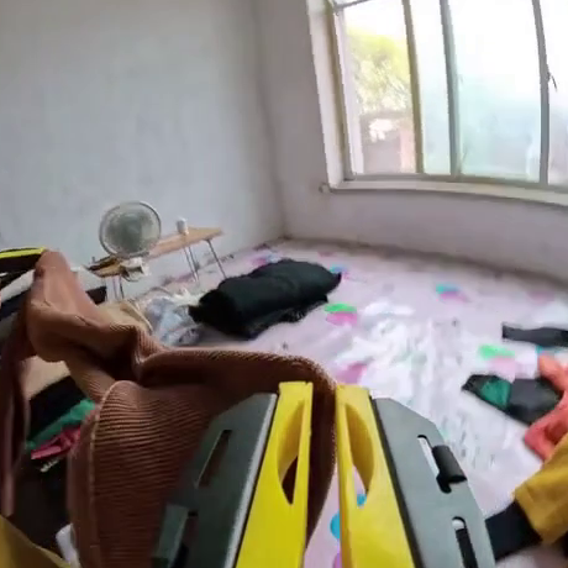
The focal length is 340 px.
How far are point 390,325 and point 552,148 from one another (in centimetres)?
180.2

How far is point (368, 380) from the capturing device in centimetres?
117.9

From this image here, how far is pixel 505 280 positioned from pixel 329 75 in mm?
2256

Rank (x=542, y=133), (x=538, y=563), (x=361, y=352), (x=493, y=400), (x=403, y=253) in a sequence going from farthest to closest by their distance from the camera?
(x=403, y=253), (x=542, y=133), (x=361, y=352), (x=493, y=400), (x=538, y=563)

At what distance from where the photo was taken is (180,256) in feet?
9.11

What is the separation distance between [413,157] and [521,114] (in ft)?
3.08

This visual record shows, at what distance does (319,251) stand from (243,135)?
51.04 inches

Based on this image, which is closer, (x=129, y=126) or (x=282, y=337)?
(x=282, y=337)

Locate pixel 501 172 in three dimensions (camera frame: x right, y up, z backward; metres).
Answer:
(1.547, 0.917, -2.227)

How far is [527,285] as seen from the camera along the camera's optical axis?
1.86m

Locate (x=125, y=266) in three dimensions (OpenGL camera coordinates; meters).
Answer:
(-0.828, 0.126, -1.746)

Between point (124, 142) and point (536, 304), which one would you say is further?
point (124, 142)

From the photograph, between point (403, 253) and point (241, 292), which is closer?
point (241, 292)

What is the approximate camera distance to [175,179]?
2832 millimetres

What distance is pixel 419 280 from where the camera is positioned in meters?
2.09

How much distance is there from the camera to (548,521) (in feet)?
1.52

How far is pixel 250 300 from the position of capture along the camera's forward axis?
167.4 cm

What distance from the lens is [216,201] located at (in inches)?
122.55

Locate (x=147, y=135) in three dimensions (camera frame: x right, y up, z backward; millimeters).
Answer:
(-1071, 1220, -2600)

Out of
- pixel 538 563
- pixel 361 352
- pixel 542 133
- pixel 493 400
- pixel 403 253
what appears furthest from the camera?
pixel 403 253

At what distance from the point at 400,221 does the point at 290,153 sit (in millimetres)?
1274

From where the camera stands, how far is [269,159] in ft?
11.07

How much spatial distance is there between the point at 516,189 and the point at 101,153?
2953 millimetres
